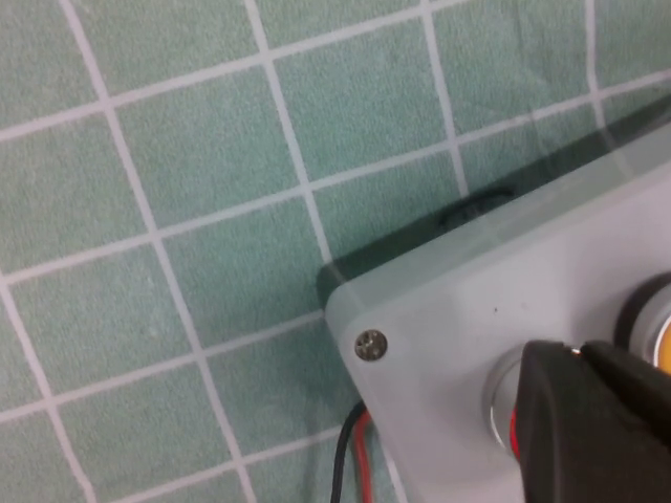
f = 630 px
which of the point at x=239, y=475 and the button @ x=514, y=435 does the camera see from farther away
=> point at x=239, y=475
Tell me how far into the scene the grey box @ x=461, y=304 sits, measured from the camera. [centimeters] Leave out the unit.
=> 13.4
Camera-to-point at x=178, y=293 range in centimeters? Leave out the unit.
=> 19.3
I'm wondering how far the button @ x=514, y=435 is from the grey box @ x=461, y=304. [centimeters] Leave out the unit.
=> 2.8
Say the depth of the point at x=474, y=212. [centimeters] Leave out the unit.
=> 19.7
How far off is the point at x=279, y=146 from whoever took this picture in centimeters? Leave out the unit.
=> 18.8
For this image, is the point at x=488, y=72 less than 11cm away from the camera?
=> no
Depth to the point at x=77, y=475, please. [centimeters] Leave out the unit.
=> 19.9
